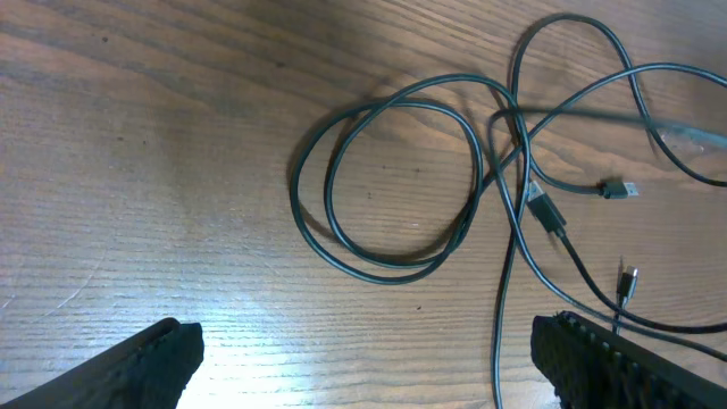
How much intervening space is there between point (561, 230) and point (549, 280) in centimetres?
4.1

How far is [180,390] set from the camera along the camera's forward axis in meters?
0.09

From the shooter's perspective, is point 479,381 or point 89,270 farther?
point 479,381

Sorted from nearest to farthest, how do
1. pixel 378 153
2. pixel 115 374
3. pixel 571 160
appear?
1. pixel 115 374
2. pixel 378 153
3. pixel 571 160

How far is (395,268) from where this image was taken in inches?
9.40

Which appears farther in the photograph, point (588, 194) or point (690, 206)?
point (690, 206)

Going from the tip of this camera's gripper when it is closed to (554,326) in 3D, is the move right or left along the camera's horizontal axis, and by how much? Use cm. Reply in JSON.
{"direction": "right", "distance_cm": 4.7}

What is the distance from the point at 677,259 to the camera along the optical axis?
14.31 inches

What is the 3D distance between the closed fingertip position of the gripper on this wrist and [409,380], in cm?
17.5

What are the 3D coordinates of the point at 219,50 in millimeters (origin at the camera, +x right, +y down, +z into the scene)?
(-79, -83, 196)

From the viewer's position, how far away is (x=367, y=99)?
230 mm

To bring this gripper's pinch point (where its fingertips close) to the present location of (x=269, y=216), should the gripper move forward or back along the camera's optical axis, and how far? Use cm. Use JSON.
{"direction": "forward", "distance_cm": 11.3}

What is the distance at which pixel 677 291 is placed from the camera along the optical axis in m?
0.36

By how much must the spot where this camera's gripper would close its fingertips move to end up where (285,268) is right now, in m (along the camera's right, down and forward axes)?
(-0.046, 0.003, 0.118)

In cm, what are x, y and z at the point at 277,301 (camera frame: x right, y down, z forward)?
(-5.1, 5.5, 21.1)

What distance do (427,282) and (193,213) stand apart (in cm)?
15.2

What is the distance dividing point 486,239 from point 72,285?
248mm

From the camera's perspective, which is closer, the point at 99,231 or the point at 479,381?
the point at 99,231

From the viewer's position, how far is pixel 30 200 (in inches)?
6.55

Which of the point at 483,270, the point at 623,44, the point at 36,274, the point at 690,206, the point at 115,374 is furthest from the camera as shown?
the point at 690,206

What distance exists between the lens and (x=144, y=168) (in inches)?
7.24

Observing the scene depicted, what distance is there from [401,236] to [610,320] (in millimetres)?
225

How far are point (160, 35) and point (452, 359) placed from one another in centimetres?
26.6

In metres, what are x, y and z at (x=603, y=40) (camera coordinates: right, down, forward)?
(0.205, -0.143, 0.316)

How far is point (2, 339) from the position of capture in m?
0.16

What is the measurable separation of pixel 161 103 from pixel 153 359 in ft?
0.49

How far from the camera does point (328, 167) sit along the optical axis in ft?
0.73
